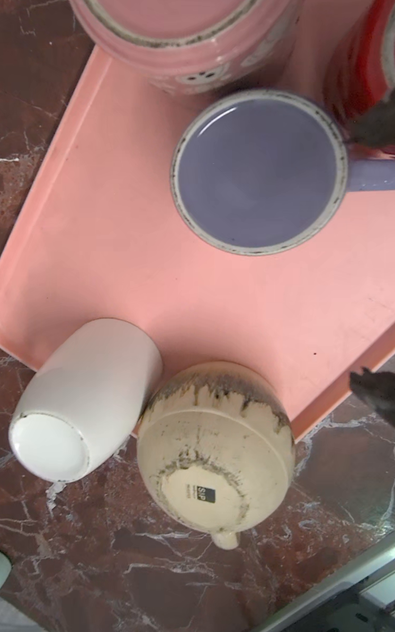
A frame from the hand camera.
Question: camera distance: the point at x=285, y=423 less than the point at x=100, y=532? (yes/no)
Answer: Yes.

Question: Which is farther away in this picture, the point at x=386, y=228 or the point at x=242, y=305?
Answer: The point at x=242, y=305.

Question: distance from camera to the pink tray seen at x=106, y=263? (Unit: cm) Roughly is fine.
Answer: Roughly 28 centimeters.

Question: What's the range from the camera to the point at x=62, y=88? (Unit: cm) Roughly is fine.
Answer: Roughly 23 centimeters.

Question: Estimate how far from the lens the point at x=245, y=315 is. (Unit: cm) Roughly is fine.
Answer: Roughly 28 centimeters.

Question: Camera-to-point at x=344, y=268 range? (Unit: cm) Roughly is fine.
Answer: Roughly 25 centimeters.

